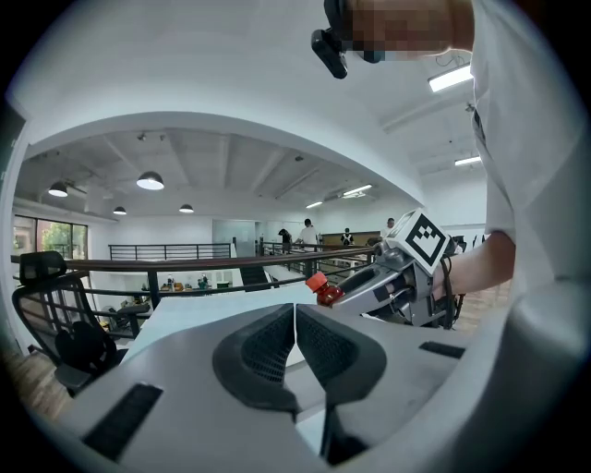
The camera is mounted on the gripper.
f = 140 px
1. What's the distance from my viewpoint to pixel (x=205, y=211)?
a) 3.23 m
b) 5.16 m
b
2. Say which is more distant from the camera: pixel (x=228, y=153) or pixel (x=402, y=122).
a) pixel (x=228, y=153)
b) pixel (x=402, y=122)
a
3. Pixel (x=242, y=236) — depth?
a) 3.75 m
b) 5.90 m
b
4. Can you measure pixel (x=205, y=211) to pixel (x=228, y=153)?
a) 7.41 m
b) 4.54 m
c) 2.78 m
c
